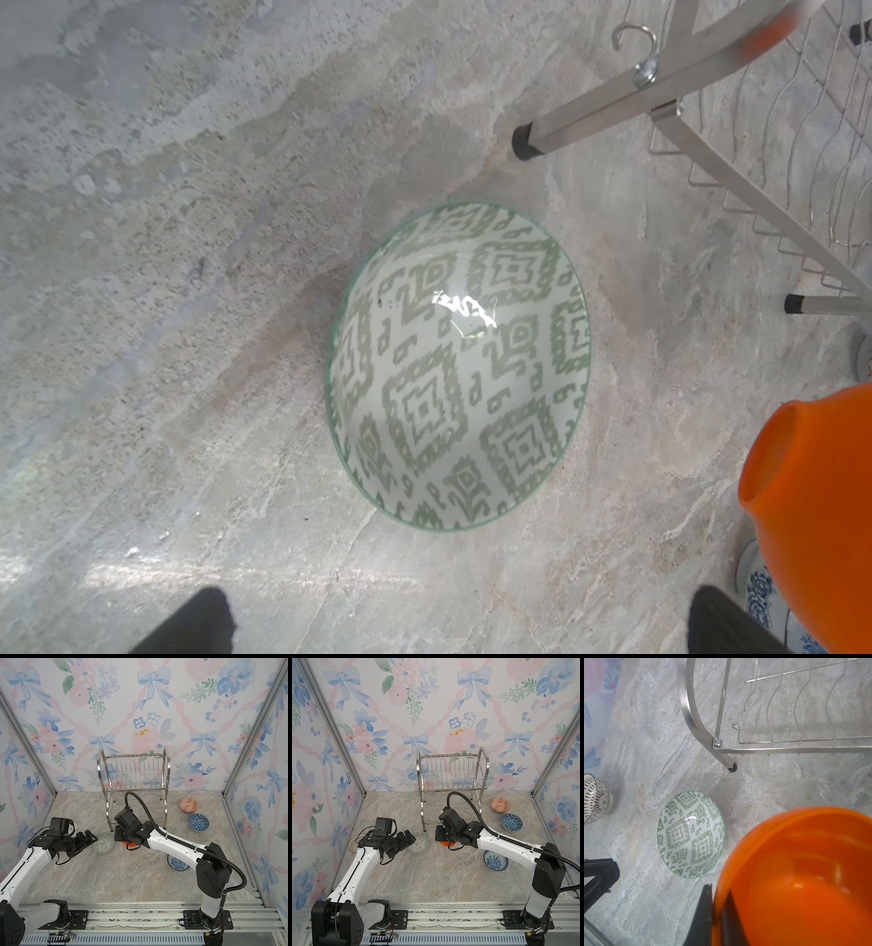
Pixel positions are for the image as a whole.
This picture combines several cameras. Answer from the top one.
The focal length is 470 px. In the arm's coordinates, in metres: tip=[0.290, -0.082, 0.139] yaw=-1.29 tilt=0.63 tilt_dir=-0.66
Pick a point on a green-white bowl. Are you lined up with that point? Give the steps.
Green-white bowl: at (458, 364)
Where the gripper would land, going straight down: (301, 436)
Offset right in the picture ≈ 0.073 m
Offset up in the picture ≈ 0.024 m
Picture right, in the arm's axes = (cos(yaw), sin(yaw)) = (cos(-1.29), sin(-1.29)) = (0.277, -0.961)
Picture up, in the arm's axes = (-sin(yaw), cos(yaw)) = (0.961, 0.277)
Move = offset right × picture right + offset up × picture up = 0.073 × (0.277, -0.961) + 0.024 × (0.961, 0.277) = (0.043, -0.064) m
Goal = tip + move = (0.290, -0.082) + (0.043, -0.064) = (0.333, -0.146) m
Distance to move = √(0.043² + (-0.064)²) = 0.077 m
Lined up (within 0.02 m)? 0.077 ≥ 0.02, so no
